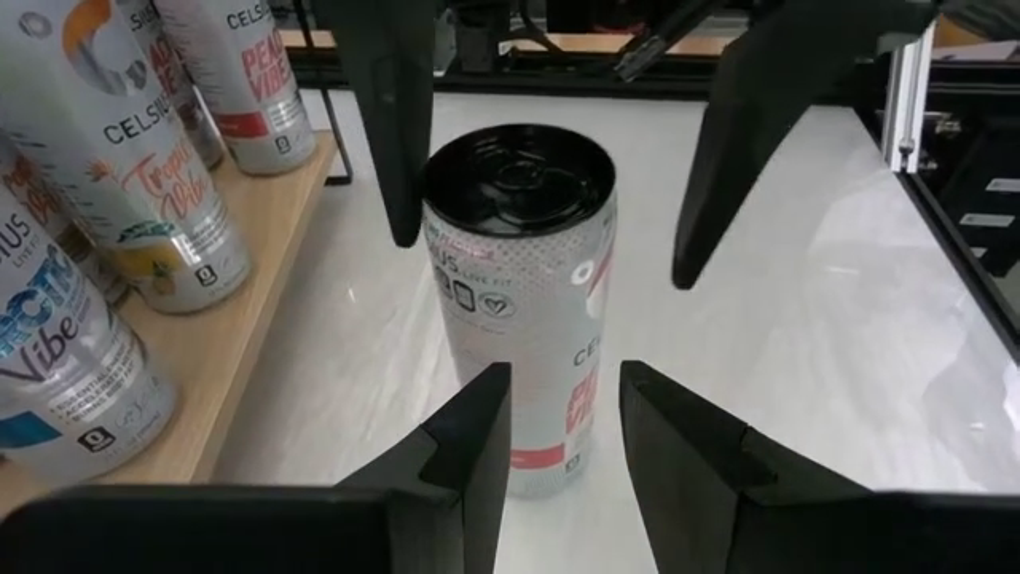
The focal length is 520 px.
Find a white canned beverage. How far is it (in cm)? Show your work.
Location: (225, 34)
Edges: (201, 93), (287, 59)
Size in pixels = √((287 - 201)² + (93 - 59)²) = 92 px
Actual size ≈ 5.4 cm
Distance = focal length × actual size / size in pixels = 520 × 5.4 / 92 = 30.5 cm
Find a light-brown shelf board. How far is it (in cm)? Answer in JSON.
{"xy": [203, 343], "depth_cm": 24.8}
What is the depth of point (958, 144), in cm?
48.2
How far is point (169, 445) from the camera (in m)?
0.209
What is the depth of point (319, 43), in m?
0.595
